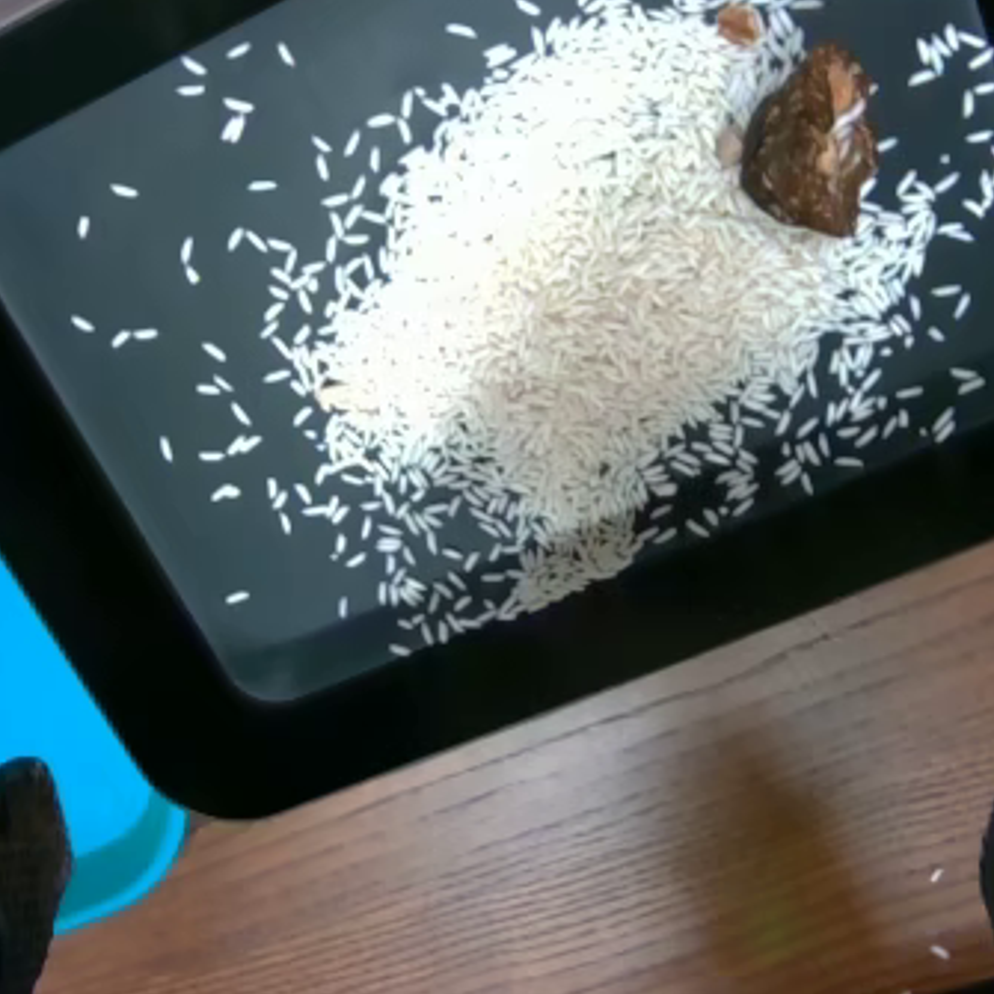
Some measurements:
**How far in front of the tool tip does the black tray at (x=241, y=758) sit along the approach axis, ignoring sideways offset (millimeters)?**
about 134 mm

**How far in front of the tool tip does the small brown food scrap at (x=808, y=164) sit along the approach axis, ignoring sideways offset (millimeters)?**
about 137 mm

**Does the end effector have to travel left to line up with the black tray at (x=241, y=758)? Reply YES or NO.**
YES

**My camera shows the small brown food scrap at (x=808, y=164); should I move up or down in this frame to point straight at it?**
up

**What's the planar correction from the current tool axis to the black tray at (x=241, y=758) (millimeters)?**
77 mm left, 112 mm down

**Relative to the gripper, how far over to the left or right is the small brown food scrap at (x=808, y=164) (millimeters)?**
59 mm right

